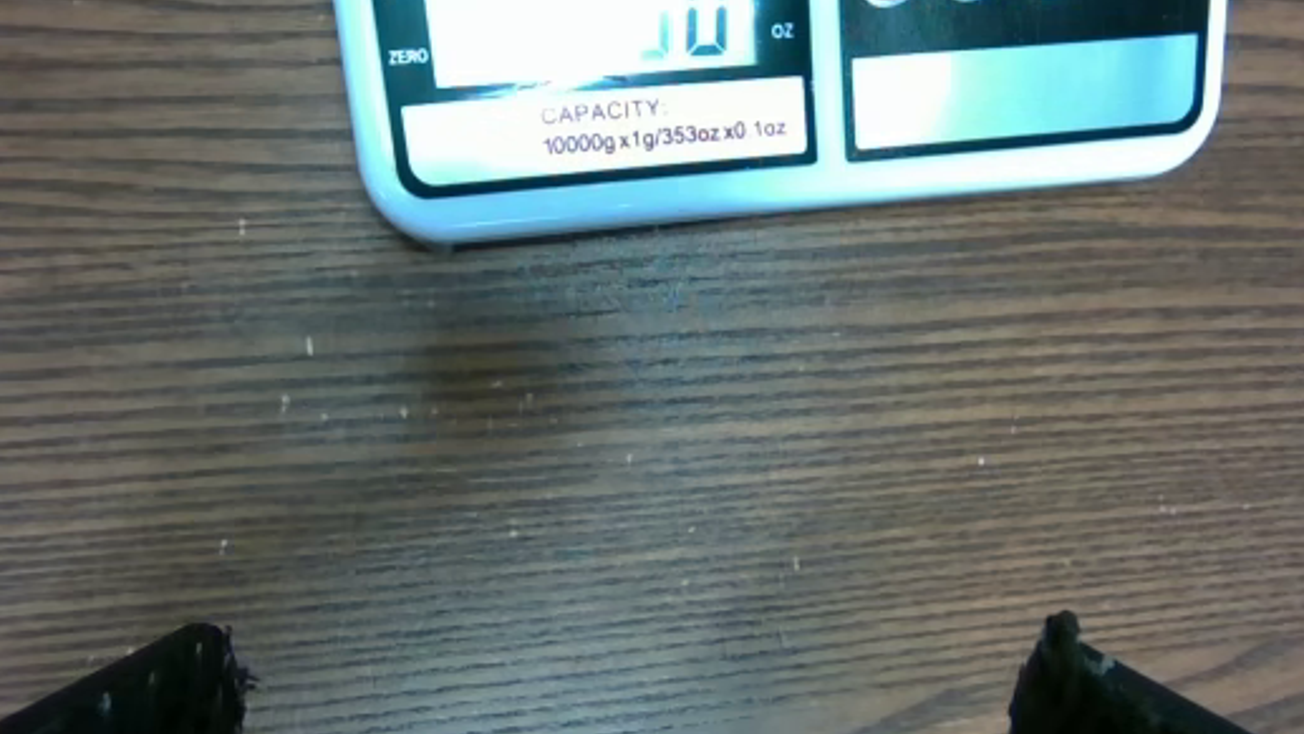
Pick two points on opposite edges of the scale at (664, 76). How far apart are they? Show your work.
Actual size ≈ 15.1 cm
Edges: (349, 88), (1219, 88)
Size in the image = 1219 − 349 = 870 px
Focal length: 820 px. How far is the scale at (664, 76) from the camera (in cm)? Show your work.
Distance from the camera = focal length × actual size / size in the image = 820 × 15.1 / 870 = 14.2 cm
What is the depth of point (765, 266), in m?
0.15
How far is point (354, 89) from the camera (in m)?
0.12
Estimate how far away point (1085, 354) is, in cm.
16.5
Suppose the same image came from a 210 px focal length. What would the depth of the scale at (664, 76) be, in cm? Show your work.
Distance from the camera = focal length × actual size / size in the image = 210 × 15.1 / 870 = 3.6 cm
